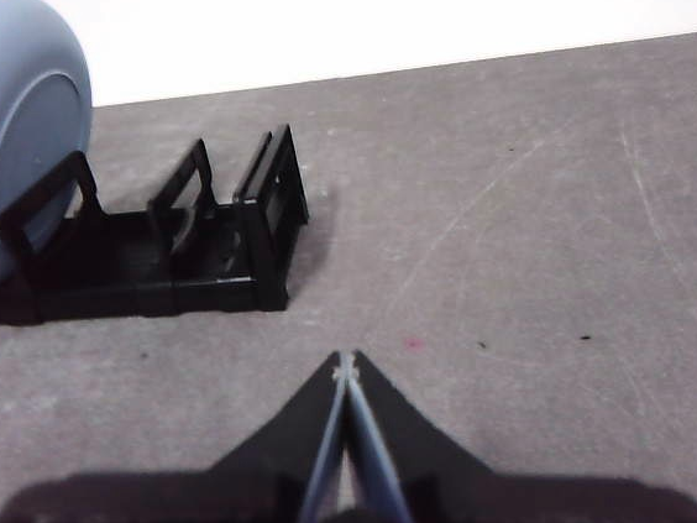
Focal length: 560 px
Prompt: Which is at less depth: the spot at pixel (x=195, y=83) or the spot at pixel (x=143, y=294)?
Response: spot at pixel (x=143, y=294)

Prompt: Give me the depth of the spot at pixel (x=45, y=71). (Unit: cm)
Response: 33.6

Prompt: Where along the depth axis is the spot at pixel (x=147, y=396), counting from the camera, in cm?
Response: 30.4

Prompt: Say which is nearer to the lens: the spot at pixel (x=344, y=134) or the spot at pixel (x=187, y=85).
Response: spot at pixel (x=344, y=134)

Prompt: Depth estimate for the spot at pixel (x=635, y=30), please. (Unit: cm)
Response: 70.2

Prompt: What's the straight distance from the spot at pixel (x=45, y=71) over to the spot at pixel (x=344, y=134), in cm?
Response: 30.4

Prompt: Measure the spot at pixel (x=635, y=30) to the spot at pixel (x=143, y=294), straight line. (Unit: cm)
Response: 67.7

